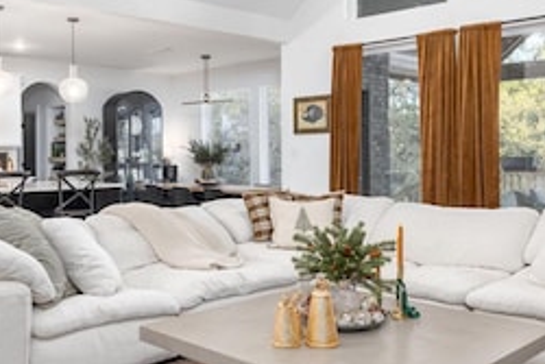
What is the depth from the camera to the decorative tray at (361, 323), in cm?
262.5
